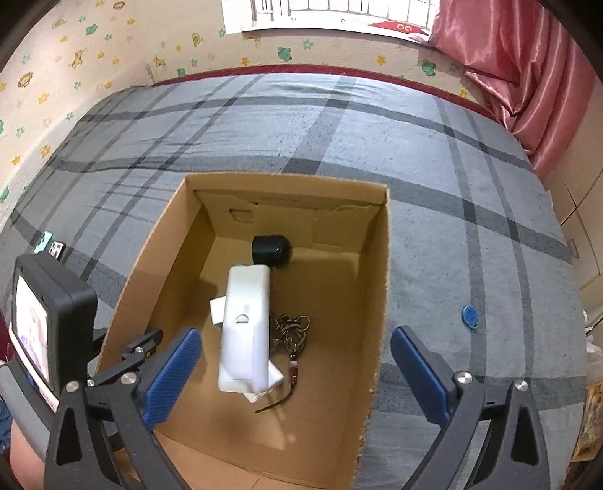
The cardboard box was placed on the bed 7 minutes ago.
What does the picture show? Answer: A gripper with blue pads is positioned over a bed where an open cardboard box holds a few small items.
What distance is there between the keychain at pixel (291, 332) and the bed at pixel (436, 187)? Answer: 34.6 cm
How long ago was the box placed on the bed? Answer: The box was placed on the bed 7 minutes ago.
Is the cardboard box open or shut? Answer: The cardboard box is open.
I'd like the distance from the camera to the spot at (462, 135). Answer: 47.6 cm
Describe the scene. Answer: A cardboard box sits on a bed with a grey plaid cover, holding a white device, a black cylindrical item and a keychain-like object. A small blue disc lies on the cover to the right, and gripper jaws with blue pads reach in from the bottom. Behind the bed are a patterned wall, a window and a pink curtain.
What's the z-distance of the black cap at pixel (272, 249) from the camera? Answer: 26.2 cm
